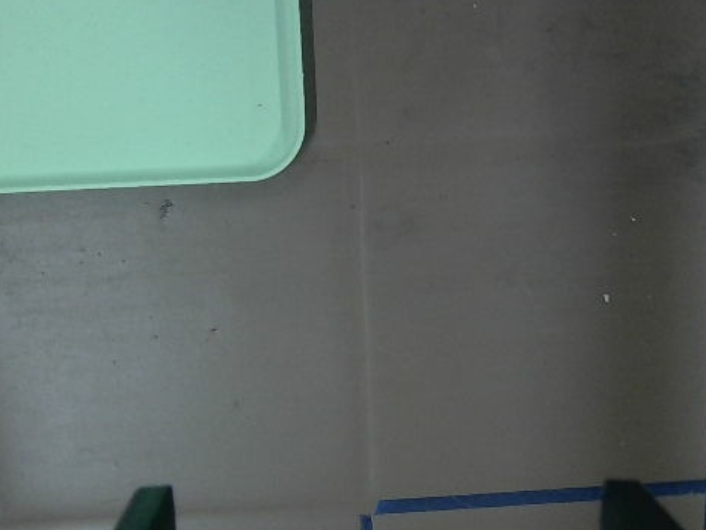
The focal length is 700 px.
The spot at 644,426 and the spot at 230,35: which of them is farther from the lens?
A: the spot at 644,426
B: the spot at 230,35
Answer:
A: the spot at 644,426
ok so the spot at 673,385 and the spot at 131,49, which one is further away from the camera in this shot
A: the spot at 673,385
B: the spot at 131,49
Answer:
A: the spot at 673,385
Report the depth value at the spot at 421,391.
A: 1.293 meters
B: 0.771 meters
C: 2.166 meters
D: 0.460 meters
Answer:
D: 0.460 meters
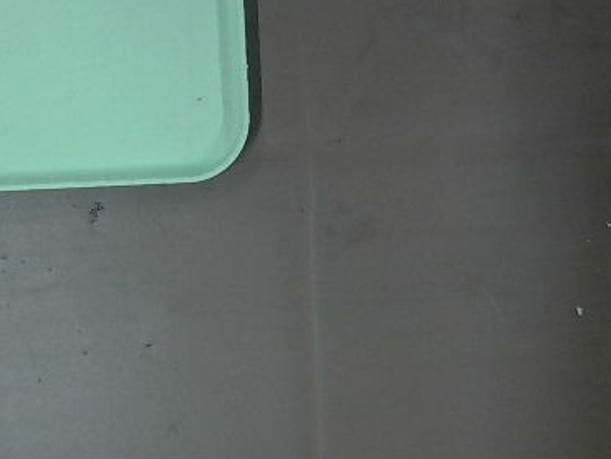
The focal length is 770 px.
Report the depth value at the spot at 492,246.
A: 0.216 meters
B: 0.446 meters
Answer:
B: 0.446 meters
